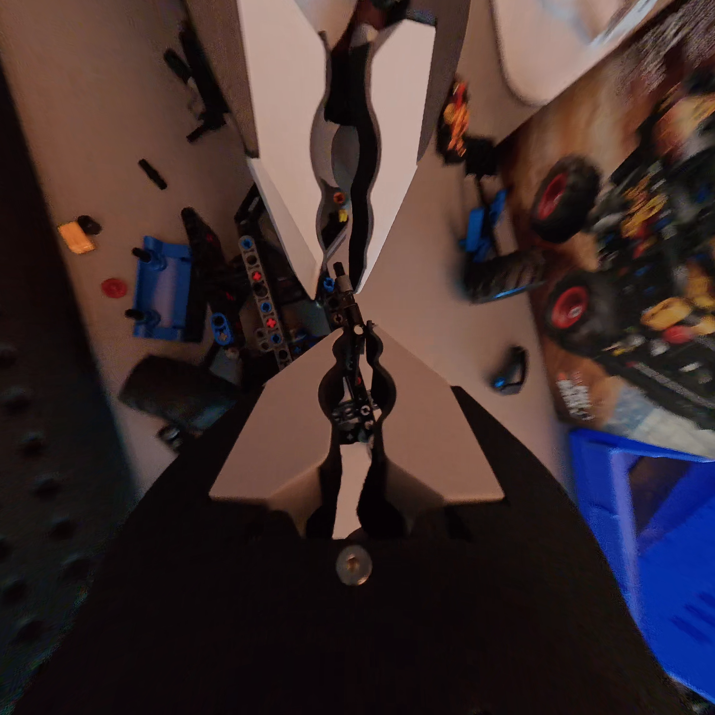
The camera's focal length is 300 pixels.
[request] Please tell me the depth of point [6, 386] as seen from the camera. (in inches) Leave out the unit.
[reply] 5.5
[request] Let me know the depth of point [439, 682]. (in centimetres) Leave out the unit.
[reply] 3.8
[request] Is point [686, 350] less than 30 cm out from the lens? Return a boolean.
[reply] True
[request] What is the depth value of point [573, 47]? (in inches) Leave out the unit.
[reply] 11.1
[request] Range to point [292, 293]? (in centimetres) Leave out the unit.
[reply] 15.9
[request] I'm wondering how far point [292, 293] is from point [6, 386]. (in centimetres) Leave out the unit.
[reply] 13.8
